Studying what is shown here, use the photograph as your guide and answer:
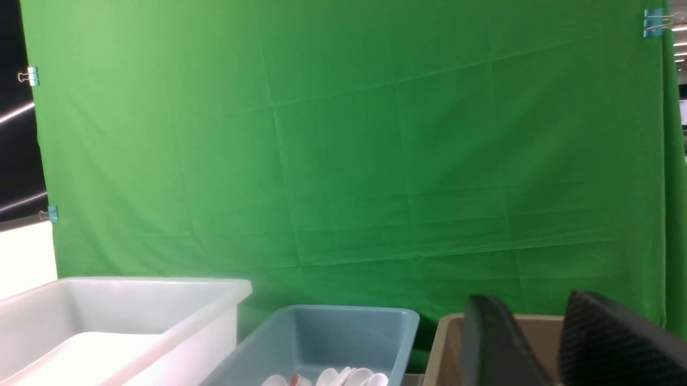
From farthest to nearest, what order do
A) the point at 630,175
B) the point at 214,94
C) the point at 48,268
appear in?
the point at 48,268
the point at 214,94
the point at 630,175

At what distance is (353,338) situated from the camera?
75.1 cm

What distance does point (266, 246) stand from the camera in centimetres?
79.5

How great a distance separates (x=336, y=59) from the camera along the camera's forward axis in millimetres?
706

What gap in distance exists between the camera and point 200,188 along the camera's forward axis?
32.08 inches

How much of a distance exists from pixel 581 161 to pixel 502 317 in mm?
603

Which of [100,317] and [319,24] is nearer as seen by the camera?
[319,24]

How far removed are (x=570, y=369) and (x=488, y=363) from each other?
4.4 centimetres

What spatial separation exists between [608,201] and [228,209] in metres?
0.562

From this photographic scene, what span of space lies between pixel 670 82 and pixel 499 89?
19.8 centimetres

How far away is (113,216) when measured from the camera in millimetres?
877

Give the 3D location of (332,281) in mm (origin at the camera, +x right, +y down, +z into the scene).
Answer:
(-33, 126, 771)

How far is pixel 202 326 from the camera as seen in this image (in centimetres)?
63.5

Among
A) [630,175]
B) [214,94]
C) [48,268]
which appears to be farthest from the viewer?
[48,268]

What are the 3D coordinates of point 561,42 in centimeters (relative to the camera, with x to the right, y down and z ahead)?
(26.1, -20.1, 61.6)

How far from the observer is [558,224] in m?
0.653

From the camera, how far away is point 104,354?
2.520 feet

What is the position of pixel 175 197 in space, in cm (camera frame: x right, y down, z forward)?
(-30.3, -0.8, 83.2)

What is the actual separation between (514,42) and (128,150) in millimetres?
650

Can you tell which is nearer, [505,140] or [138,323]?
[505,140]

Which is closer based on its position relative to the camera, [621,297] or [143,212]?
[621,297]

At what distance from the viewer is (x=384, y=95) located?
2.278 feet

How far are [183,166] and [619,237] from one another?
663 millimetres
